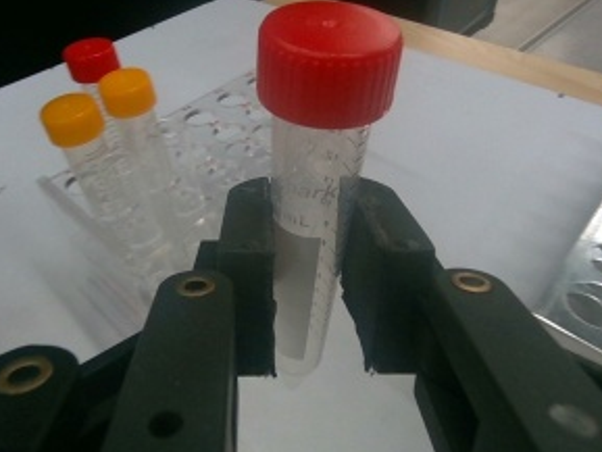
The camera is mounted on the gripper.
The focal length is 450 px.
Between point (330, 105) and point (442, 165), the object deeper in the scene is point (442, 165).
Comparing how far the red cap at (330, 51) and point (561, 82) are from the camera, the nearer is the red cap at (330, 51).
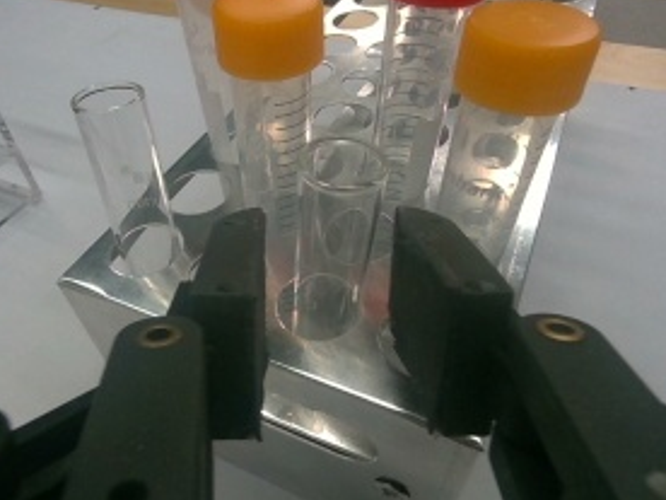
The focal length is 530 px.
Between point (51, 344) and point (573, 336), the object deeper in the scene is point (51, 344).
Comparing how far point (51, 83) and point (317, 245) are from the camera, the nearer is point (317, 245).
